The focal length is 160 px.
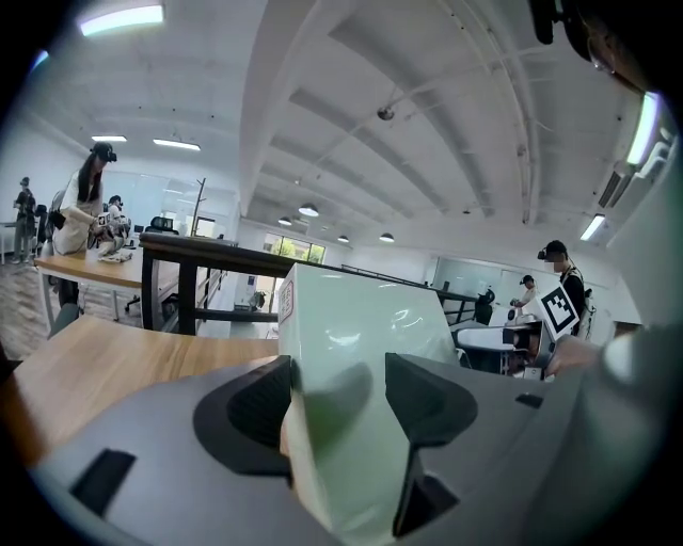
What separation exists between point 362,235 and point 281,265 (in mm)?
7787

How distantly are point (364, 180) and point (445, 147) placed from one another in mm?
2824

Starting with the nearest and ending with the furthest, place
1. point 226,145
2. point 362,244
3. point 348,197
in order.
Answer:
point 226,145
point 348,197
point 362,244

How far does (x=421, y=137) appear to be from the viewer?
240.1cm

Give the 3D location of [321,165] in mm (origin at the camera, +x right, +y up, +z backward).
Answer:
(-526, 3056, -3990)

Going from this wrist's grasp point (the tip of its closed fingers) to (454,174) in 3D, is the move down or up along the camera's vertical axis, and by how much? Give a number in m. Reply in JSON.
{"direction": "up", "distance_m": 2.535}

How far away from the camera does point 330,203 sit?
20.907 feet

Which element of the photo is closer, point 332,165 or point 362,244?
point 332,165

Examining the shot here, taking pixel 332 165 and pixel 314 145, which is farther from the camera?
pixel 332 165

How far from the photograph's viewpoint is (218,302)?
79.14 inches

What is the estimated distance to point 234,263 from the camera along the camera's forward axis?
47.8 centimetres

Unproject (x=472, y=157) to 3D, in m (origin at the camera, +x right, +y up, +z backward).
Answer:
(2.629, 2.377, -2.284)

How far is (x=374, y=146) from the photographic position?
2.96 meters

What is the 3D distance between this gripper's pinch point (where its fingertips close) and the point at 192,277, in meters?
0.59

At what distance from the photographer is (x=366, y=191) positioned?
492.4 cm

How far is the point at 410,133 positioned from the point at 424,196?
2422mm

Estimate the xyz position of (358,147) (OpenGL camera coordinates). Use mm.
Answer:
(404, 2998, -3210)

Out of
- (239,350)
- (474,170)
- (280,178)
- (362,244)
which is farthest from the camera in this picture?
(362,244)

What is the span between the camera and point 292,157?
3760mm

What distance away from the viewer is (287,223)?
6.42 metres

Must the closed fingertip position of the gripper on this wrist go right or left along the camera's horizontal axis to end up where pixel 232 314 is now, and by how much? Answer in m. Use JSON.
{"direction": "left", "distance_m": 0.405}

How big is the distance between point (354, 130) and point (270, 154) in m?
2.56

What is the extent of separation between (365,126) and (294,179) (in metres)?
3.26

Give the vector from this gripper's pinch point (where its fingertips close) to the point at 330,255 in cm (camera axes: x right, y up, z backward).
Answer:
(-54.1, 109.0, -809.5)

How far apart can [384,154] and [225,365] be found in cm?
433.7

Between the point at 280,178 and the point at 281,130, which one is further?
the point at 280,178

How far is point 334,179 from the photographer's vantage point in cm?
471.8
